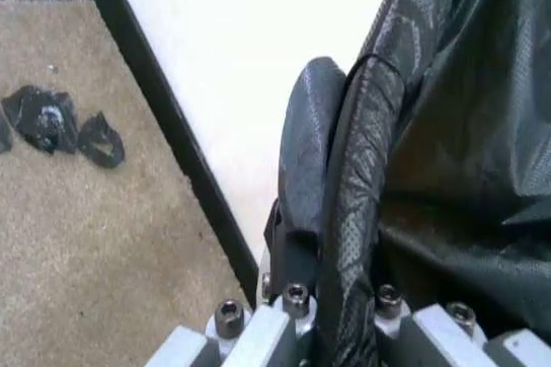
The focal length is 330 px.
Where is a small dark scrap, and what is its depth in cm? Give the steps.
Position in the image: (99, 142)
Endpoints: (85, 155), (116, 132)
Size in pixels = √((116 - 85)² + (155 - 132)²) = 39 px
Real size ≈ 5.3 cm
Distance from the camera = focal length × real size / size in pixels = 330 × 5.3 / 39 = 44.8 cm
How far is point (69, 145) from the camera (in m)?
0.44
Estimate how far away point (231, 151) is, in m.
0.54
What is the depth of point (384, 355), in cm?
9.5
